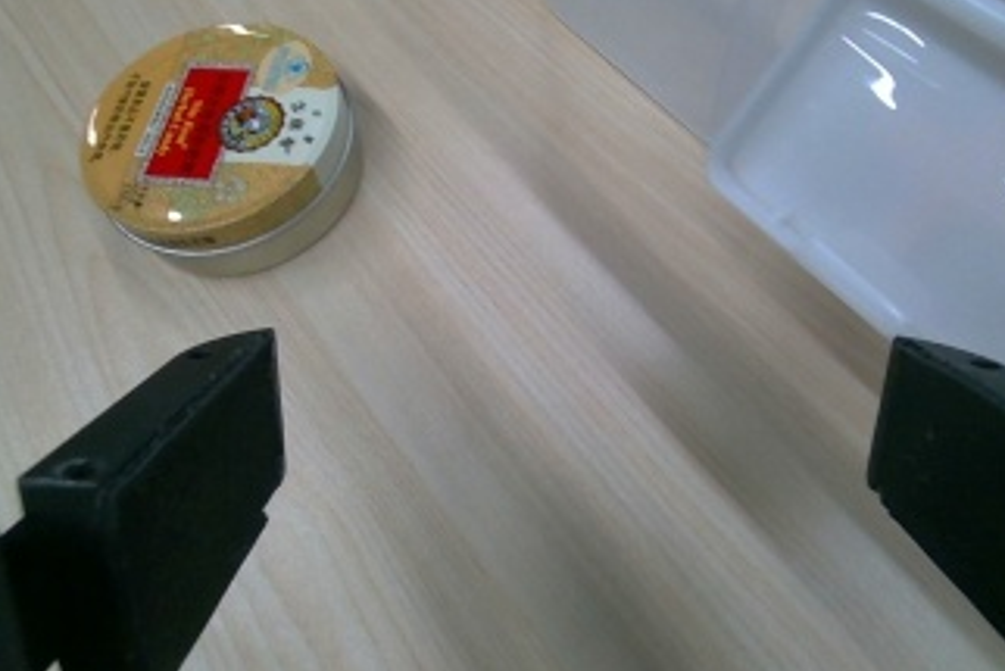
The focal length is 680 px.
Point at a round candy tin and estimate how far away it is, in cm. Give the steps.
Pixel: (220, 157)
Endpoints: (90, 196), (348, 110)
Size in pixels = √((348 − 90)² + (196 − 110)²) = 272 px
True size ≈ 6.7 cm
Depth = focal length × true size ÷ size in pixels = 680 × 6.7 ÷ 272 = 16.8 cm
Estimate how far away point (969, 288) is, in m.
0.102
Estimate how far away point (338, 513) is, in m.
0.154
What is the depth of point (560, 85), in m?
0.202
